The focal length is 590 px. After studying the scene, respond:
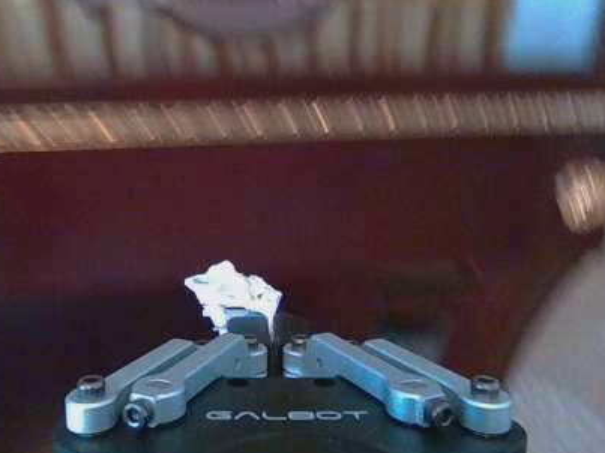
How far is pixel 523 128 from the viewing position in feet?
1.346

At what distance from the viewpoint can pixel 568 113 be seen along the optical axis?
0.412 metres

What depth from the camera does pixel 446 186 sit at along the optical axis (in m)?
0.422

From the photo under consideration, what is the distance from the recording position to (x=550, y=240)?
1.524ft

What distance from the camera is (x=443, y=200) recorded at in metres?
0.428

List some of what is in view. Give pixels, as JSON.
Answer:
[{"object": "crumpled white scrap", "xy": [234, 291]}]

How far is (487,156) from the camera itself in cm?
41.4
